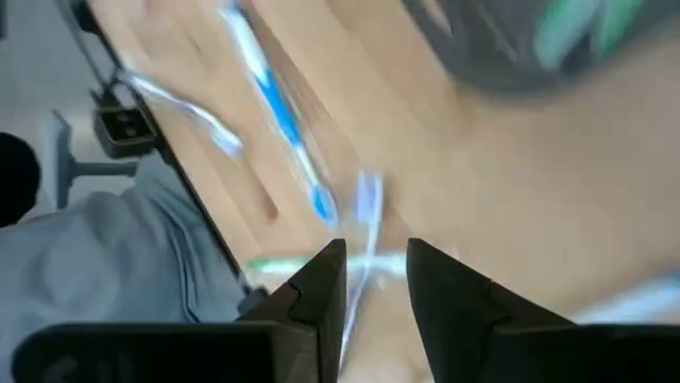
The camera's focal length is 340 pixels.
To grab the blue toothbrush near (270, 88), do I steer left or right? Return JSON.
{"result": "left"}
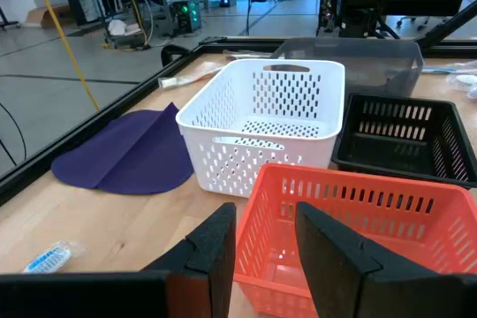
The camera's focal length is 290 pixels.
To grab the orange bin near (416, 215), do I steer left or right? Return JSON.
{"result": "right"}
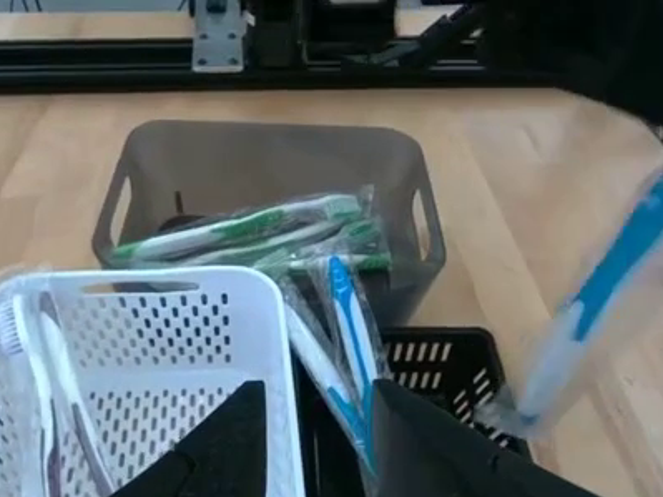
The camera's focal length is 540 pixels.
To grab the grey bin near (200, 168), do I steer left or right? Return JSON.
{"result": "left"}
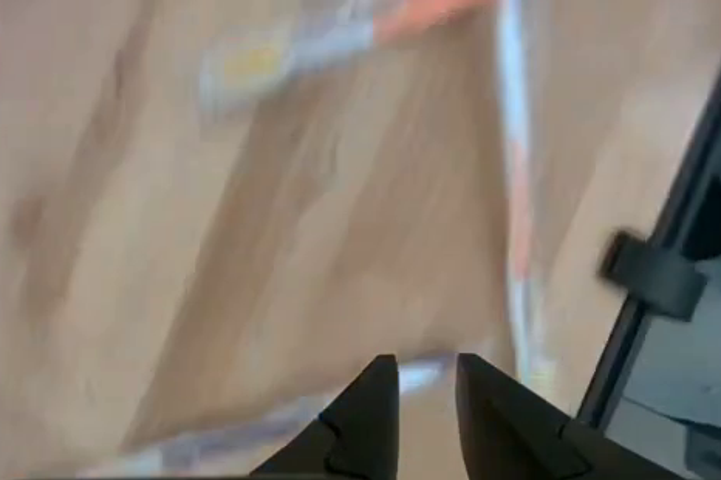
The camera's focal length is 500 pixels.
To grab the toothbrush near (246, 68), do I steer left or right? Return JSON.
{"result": "left"}
